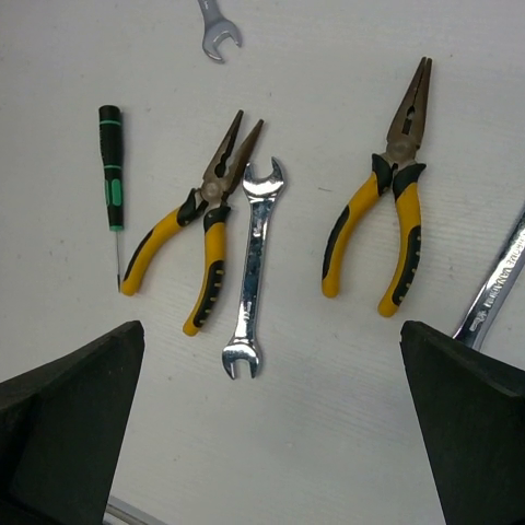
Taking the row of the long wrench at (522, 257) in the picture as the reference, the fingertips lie below it.
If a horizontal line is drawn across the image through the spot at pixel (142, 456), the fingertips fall above it.
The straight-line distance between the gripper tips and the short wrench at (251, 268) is 6.2 in.
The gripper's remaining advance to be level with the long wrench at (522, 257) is 3.4 in.
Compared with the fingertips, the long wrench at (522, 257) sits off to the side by 5.8 in right.
